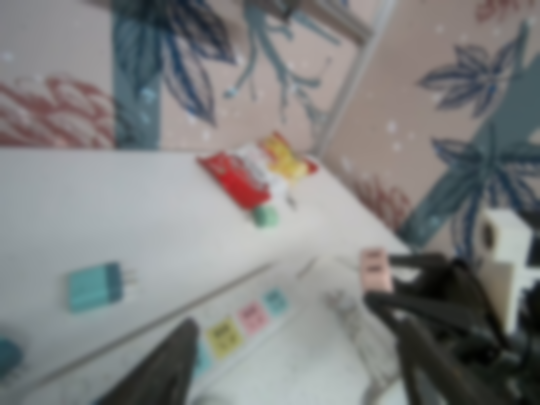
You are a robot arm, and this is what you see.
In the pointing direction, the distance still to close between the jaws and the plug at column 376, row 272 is 9.3cm.
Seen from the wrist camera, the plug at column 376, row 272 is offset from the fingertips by 7.4cm to the right.
